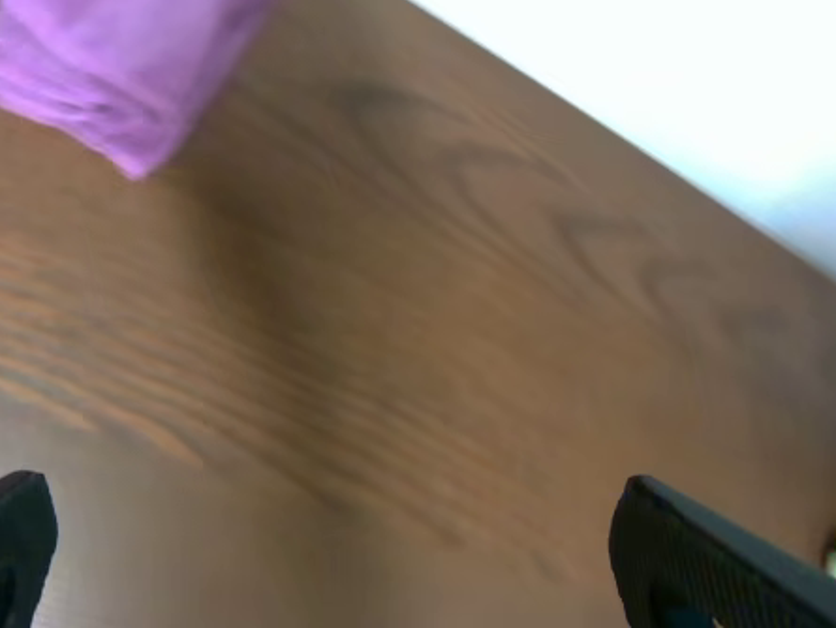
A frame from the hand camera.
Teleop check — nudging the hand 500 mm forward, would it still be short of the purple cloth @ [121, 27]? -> No
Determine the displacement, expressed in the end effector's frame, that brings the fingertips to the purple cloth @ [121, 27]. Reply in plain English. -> Measured from the fingertips in the gripper's own frame, the purple cloth @ [121, 27] lies 109 mm left, 56 mm up and 276 mm forward.
